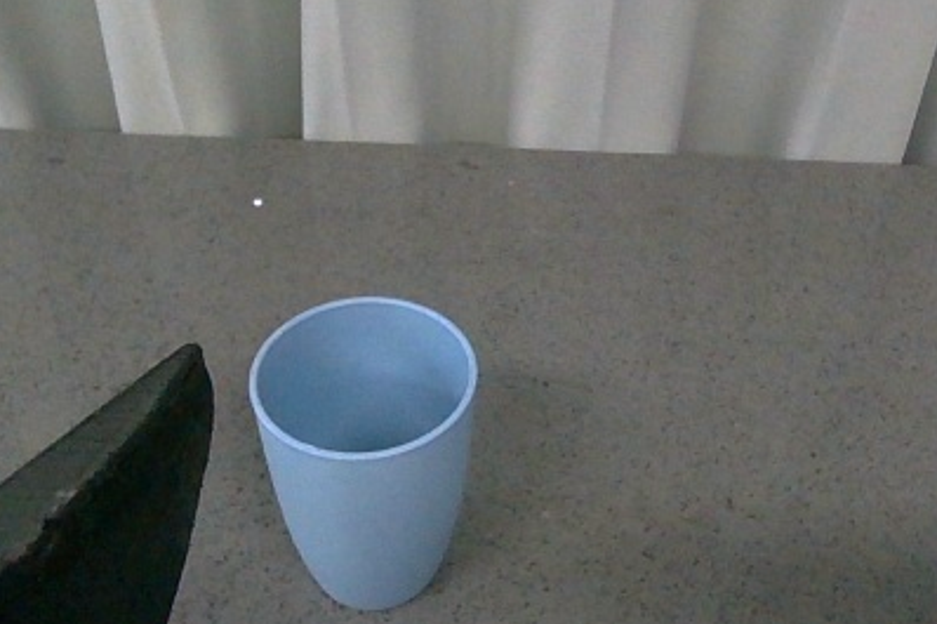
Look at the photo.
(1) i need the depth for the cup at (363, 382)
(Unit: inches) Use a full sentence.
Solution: The range from the camera to the cup at (363, 382) is 15.2 inches.
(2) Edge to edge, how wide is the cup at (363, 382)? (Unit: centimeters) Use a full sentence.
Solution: The estimated width of the cup at (363, 382) is 6.9 centimeters.
